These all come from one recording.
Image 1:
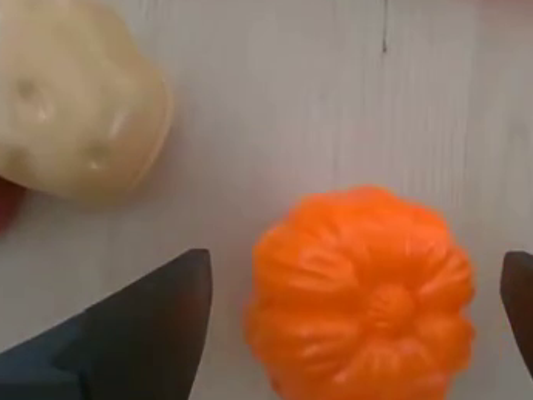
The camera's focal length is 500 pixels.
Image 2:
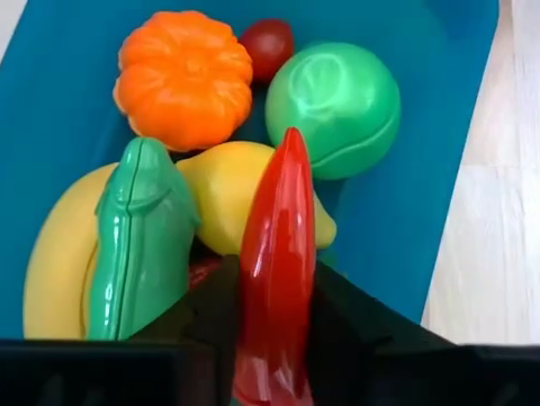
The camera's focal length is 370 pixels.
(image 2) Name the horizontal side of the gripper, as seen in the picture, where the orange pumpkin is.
left
